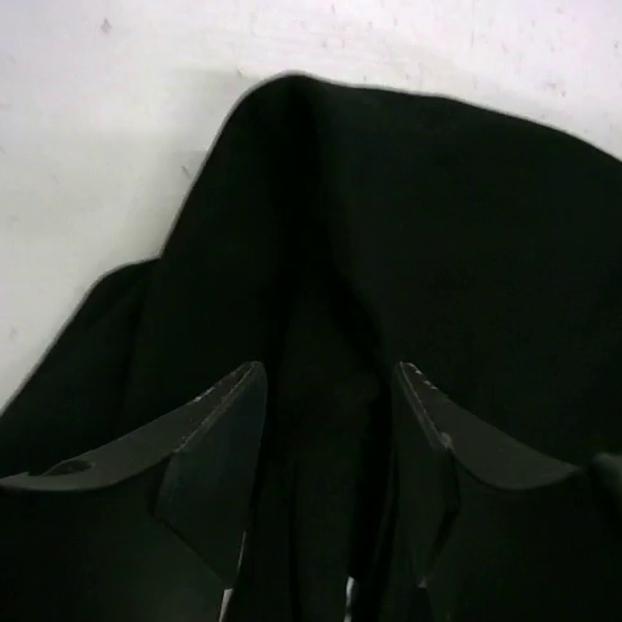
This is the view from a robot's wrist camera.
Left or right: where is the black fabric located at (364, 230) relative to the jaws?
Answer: right
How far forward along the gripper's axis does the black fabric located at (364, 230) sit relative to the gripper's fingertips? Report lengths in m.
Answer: 0.083
